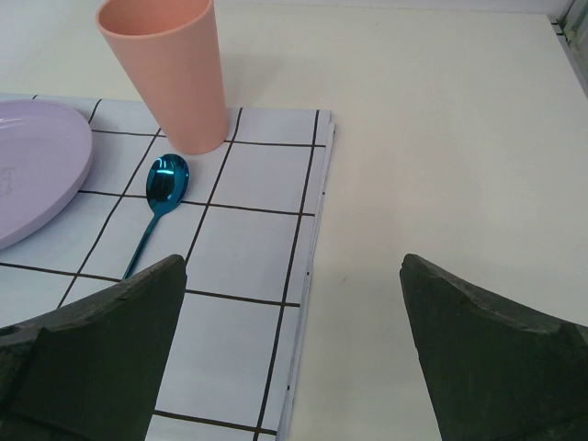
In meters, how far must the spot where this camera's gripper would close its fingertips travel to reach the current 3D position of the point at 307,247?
0.141

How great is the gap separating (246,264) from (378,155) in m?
0.168

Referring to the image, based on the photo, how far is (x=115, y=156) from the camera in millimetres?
360

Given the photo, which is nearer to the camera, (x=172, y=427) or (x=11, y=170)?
(x=172, y=427)

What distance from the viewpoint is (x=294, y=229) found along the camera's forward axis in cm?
30.1

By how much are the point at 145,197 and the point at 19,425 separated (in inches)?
11.21

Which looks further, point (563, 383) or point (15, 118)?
point (15, 118)

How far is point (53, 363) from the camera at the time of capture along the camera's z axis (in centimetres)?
6.8

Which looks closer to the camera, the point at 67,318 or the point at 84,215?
the point at 67,318

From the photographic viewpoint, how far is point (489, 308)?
0.089m

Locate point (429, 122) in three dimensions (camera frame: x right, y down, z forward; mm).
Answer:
(140, -103, 376)

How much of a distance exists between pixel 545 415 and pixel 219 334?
0.703 ft

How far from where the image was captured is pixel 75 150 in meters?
0.355

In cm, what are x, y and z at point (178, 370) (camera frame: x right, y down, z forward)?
(-7.9, 10.0, 23.7)

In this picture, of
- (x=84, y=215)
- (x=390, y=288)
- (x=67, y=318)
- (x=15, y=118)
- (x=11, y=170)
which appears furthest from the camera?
(x=15, y=118)

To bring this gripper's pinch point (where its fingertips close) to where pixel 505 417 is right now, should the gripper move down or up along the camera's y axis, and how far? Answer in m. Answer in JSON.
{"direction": "down", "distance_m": 0.026}

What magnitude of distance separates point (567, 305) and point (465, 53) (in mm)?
339

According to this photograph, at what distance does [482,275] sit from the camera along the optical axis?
271 mm

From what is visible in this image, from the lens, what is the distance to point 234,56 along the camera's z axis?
0.464 m

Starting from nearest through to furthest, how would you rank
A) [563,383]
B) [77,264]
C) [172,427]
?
1. [563,383]
2. [172,427]
3. [77,264]

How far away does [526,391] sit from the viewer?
0.228ft

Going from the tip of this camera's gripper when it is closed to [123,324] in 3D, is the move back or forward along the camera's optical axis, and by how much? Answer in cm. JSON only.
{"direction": "back", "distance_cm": 5.5}

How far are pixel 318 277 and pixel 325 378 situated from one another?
2.85 inches

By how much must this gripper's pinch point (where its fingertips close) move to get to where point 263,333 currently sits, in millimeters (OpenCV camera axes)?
(-22, 62, 101)

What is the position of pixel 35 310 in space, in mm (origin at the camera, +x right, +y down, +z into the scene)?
(-198, 68, 269)

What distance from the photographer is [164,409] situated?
0.224m

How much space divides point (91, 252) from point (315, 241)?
18.6 centimetres
